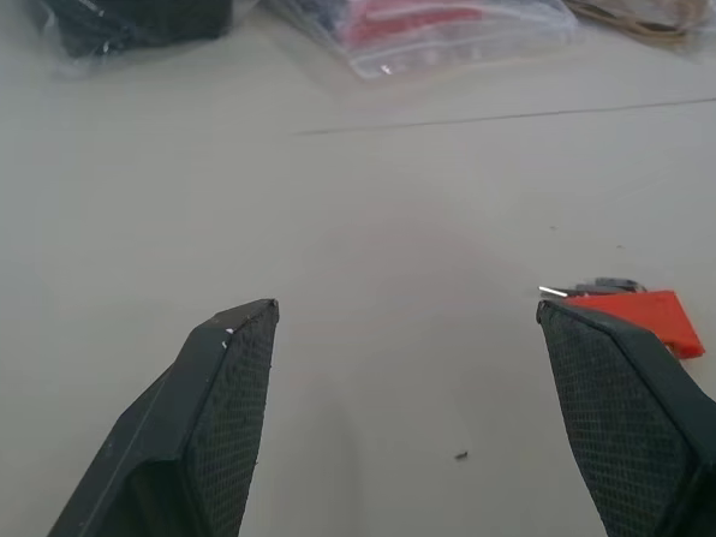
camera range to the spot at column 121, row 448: 59 mm
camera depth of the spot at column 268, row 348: 96 mm
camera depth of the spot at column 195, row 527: 61 mm
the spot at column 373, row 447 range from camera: 140 mm
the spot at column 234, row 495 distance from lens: 71 mm
